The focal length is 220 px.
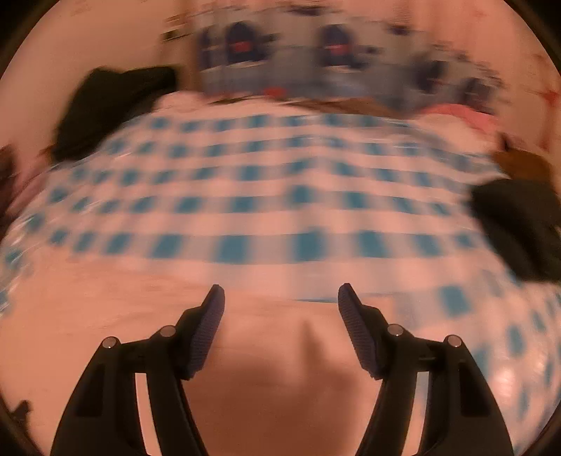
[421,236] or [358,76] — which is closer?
[421,236]

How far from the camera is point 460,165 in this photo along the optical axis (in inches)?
19.83

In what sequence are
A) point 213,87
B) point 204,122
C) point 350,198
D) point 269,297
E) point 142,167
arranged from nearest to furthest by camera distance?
point 269,297
point 350,198
point 142,167
point 204,122
point 213,87

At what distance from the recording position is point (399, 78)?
2.177 feet

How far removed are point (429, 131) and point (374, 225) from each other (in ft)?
1.63

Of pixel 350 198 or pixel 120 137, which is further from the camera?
pixel 120 137

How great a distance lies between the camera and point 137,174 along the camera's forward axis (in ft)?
1.56

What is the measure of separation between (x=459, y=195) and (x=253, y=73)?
924mm

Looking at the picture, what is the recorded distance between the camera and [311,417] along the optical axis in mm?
148

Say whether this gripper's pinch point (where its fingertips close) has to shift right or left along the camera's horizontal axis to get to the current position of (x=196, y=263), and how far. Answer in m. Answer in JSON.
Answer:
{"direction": "left", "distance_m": 0.129}

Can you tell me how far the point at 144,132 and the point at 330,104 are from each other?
661 mm

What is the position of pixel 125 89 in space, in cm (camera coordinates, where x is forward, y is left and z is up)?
(51.8, 59.6, 55.3)

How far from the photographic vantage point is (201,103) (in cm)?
71.1

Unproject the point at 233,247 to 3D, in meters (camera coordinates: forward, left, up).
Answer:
(0.329, 0.074, -0.020)

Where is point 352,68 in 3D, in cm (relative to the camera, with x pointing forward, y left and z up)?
(65.6, -28.8, 67.8)

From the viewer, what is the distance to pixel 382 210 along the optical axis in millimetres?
389

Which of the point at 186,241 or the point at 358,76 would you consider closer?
the point at 186,241

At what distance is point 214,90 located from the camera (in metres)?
0.75

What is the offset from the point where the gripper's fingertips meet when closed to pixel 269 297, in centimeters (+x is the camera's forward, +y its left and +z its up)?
(13.0, 1.6, -4.2)

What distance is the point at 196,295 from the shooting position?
0.25 m

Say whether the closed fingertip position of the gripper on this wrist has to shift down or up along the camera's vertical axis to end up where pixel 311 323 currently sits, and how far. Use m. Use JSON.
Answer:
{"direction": "down", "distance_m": 0.062}

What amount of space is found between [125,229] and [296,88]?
860mm

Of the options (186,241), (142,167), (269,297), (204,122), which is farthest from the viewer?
(204,122)

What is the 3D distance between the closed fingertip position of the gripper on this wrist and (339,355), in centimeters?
12.8

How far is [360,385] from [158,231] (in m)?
0.39

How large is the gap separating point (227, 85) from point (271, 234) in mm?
796

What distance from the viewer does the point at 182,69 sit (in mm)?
655
